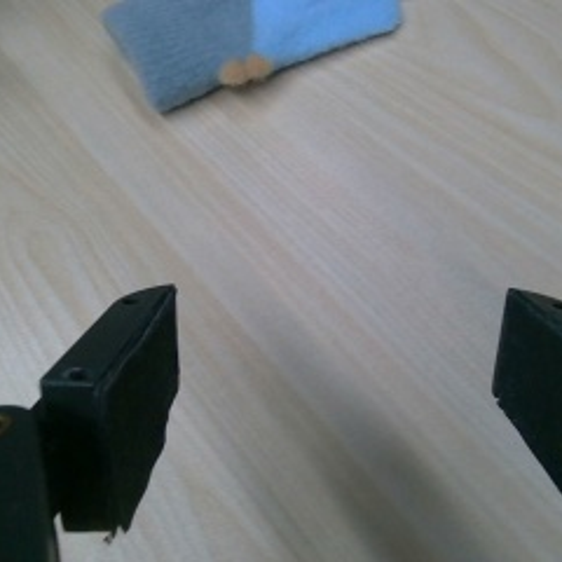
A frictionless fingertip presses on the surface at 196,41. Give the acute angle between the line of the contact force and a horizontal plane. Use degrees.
roughly 77°
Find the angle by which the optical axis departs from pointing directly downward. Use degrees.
roughly 26°
